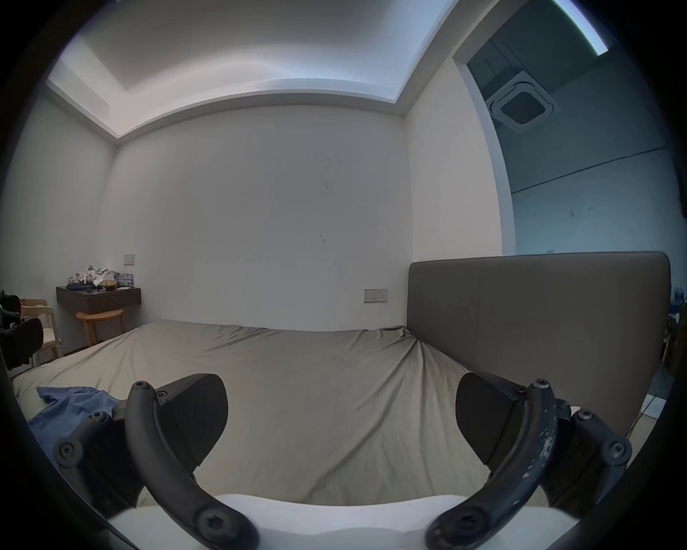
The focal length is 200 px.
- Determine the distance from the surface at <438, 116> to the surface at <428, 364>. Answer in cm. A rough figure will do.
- My estimate is 150 cm.
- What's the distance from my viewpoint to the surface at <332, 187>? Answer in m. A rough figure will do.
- Its depth is about 1.39 m.
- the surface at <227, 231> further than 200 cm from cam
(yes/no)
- No.
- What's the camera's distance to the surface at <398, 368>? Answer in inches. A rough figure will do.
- Maybe 32 in.
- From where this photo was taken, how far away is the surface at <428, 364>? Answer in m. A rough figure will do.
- It's roughly 0.85 m from the lens.
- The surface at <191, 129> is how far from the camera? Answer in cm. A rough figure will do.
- It's 118 cm away.
